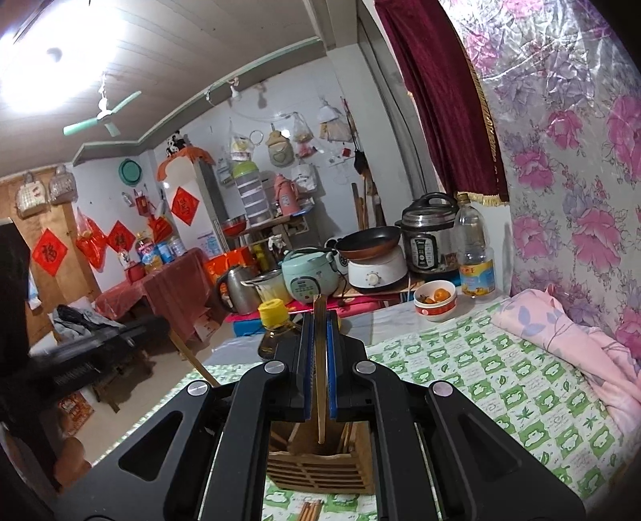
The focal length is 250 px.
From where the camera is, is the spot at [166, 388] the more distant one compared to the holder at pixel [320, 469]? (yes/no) yes
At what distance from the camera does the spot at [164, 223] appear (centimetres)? Somewhere near 256.6 centimetres.
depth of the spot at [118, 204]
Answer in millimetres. The depth is 2095 millimetres.
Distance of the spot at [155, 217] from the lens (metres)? Estimated at 2.555 metres.
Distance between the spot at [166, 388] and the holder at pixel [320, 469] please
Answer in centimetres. Roughly 175.1 centimetres.
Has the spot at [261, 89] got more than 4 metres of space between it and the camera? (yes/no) no
